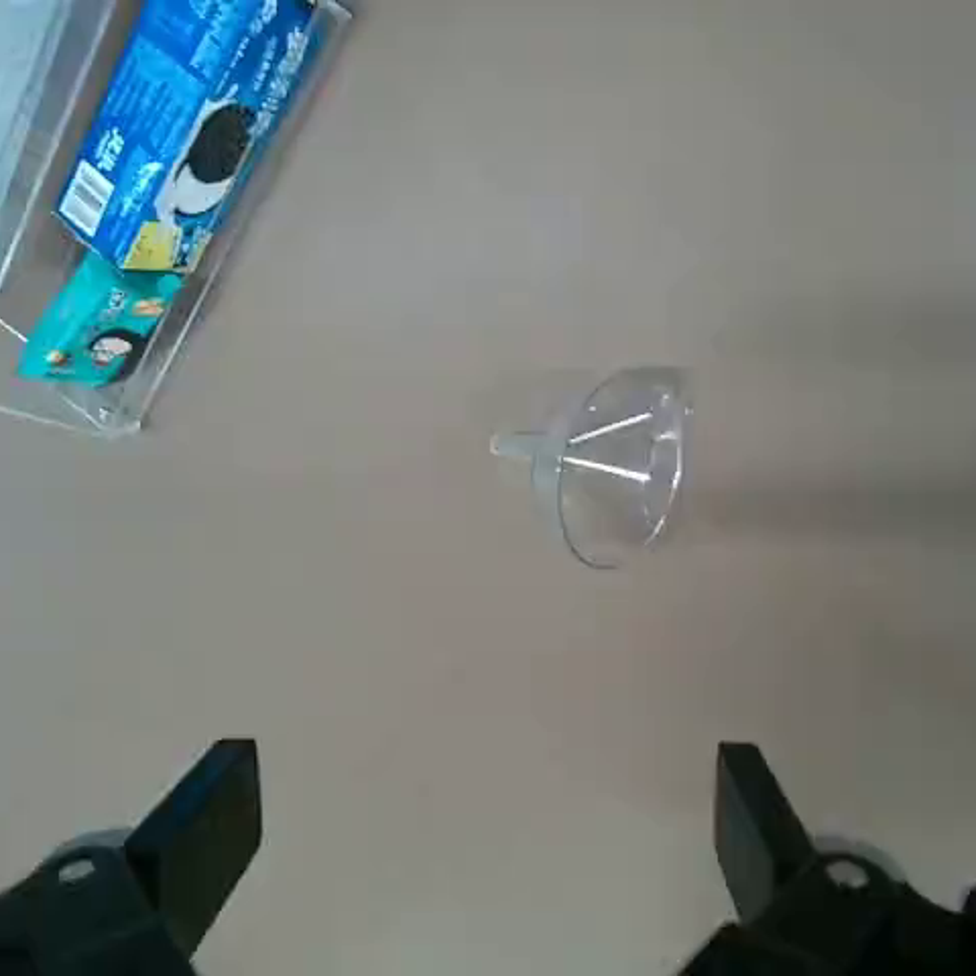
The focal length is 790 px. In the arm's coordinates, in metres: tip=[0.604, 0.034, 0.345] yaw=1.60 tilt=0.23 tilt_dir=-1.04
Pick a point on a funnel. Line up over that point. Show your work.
Funnel: at (613, 474)
Going straight down, the gripper lands at: (643, 450)
Gap right in the picture: about -0.018 m
Gap up in the picture: about -0.016 m
Picture right, in the arm's axes = (cos(yaw), sin(yaw)) = (cos(1.60), sin(1.60)) = (-0.029, 1.000)
Picture up, in the arm's axes = (-sin(yaw), cos(yaw)) = (-1.000, -0.029)
Move = gap right * picture right + gap up * picture up = -0.018 * (-0.029, 1.000) + (-0.016) * (-1.000, -0.029) = (0.017, -0.018) m
Target = tip + move = (0.604, 0.034) + (0.017, -0.018) = (0.621, 0.016) m
Length of the move = sqrt(0.017^2 + (-0.018)^2) = 0.025 m
Lined up before moving (within 0.02 m)? 0.025 >= 0.02, so no
